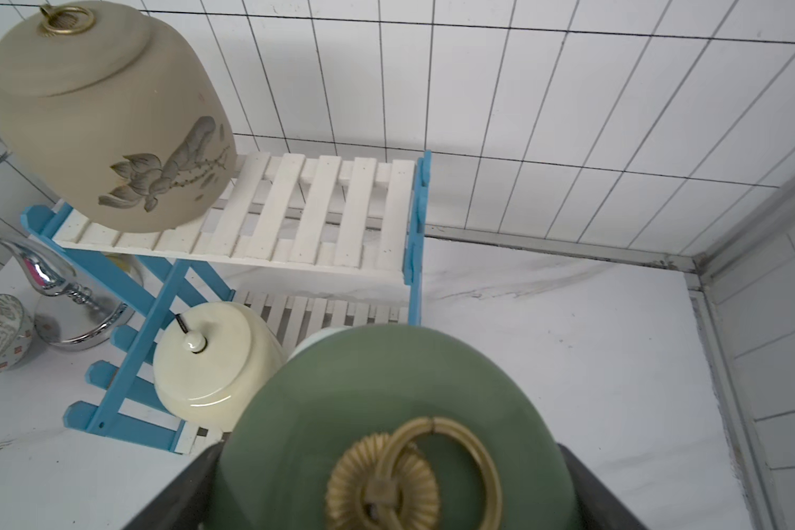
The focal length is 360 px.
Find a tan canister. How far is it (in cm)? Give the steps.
Location: (103, 104)
Opposite edges: (49, 185), (182, 38)
Apparent size = √((182 - 49)² + (185 - 38)²) = 198 px
Actual size ≈ 11.4 cm
Distance = focal length · actual size / apparent size = 360 · 11.4 / 198 = 20.7 cm
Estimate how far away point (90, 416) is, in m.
0.331
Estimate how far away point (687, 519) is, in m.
0.390
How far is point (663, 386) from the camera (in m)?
0.463
